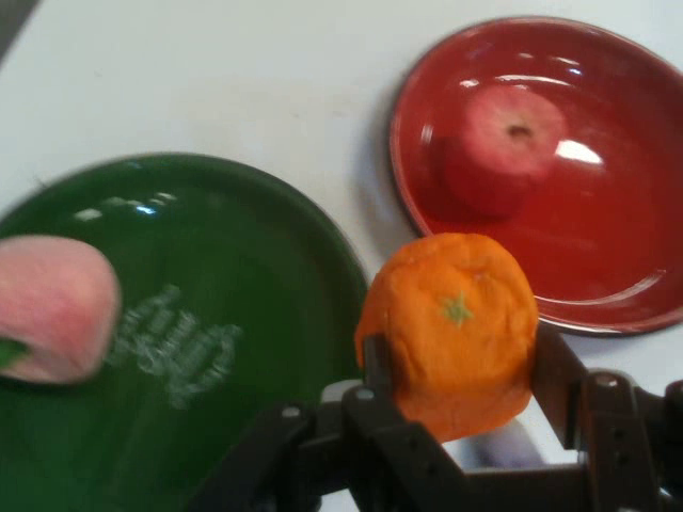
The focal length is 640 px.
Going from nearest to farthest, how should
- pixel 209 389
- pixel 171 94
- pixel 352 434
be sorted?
1. pixel 352 434
2. pixel 209 389
3. pixel 171 94

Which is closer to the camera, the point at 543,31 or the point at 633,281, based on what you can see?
the point at 633,281

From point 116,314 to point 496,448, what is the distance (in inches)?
8.40

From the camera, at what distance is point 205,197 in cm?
38.1

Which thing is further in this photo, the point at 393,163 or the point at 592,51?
the point at 592,51

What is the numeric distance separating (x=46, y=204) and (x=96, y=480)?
0.147 meters

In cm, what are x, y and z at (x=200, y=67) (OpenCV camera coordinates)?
(-9.6, -12.7, 43.9)

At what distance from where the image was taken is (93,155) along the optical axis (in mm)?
398

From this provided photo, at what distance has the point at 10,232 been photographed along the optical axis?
34.2 centimetres

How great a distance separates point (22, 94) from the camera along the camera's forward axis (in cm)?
41.0

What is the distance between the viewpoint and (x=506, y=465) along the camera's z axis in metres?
0.325

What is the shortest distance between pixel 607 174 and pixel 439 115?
0.123 metres

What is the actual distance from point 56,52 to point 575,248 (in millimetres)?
361

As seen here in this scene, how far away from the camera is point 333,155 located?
1.391ft

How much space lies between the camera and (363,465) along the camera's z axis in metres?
0.122

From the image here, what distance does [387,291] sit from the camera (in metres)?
0.183

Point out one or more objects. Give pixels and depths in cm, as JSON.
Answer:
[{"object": "green plate", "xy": [255, 267], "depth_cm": 37.6}, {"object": "peach", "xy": [52, 309], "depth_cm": 29.7}, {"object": "orange", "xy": [454, 325], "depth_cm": 17.4}]

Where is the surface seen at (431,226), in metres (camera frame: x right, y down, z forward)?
(0.055, -0.018, 0.400)
